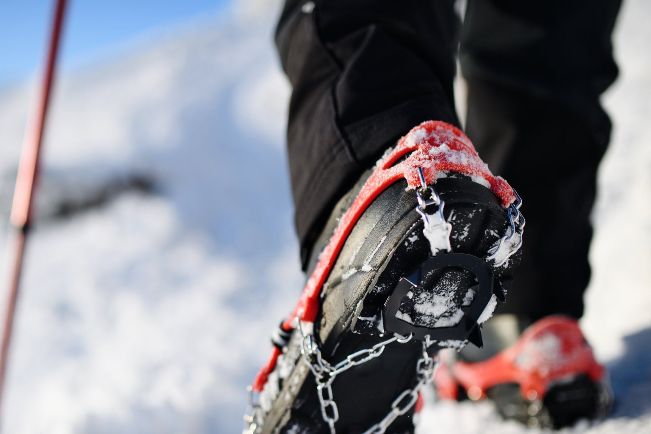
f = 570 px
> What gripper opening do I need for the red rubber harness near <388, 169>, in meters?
0.081m
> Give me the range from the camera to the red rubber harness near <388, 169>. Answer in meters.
0.329m
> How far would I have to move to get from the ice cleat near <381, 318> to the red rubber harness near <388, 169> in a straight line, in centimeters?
8.5cm
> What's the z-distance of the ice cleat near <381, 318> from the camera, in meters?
0.329m
